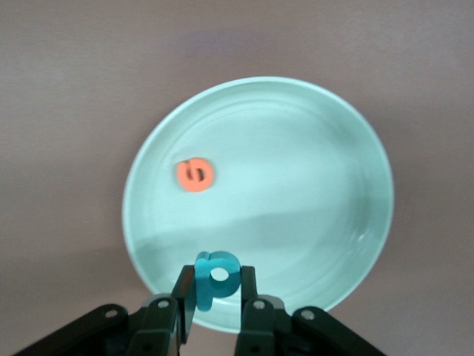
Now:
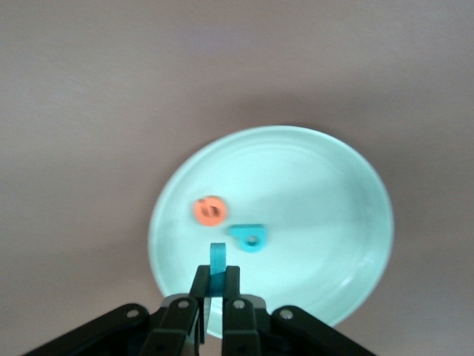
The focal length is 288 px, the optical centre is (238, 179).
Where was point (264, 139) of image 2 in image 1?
[258, 90]
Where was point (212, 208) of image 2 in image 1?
[198, 171]
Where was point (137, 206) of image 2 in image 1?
[113, 168]
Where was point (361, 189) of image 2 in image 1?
[362, 152]
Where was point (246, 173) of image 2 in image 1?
[237, 131]
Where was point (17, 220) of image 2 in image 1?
out of view
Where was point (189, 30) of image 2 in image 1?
out of view
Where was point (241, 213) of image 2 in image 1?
[230, 178]
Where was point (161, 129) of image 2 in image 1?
[142, 78]
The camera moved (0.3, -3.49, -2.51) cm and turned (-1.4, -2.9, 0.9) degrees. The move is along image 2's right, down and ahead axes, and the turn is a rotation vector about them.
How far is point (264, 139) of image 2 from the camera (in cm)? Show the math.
Same point in image 1: (258, 90)
Lens distortion: small
Corrected for the turn = (258, 90) rotated by (1.4, 2.9, -0.9) degrees = (271, 81)
Shift in y = 81 - 139 = -58 px
Pixels from centre = 81 - 179 = -98 px
Depth = (focal length * move down - pixels from centre * move ahead) / shift = (288 * (-3.49) - (-98) * (-2.51)) / (-58) = (-1005.12 - 245.98) / (-58) = -1251.1 / (-58) = 21.6 cm
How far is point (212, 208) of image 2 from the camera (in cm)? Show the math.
Same point in image 1: (198, 171)
Lens distortion: small
Corrected for the turn = (198, 171) rotated by (1.4, 2.9, -0.9) degrees = (213, 165)
Shift in y = 165 - 208 = -43 px
Pixels from centre = 165 - 179 = -14 px
Depth = (focal length * move down - pixels from centre * move ahead) / shift = (288 * (-3.49) - (-14) * (-2.51)) / (-43) = (-1005.12 - 35.14) / (-43) = -1040.26 / (-43) = 24.2 cm
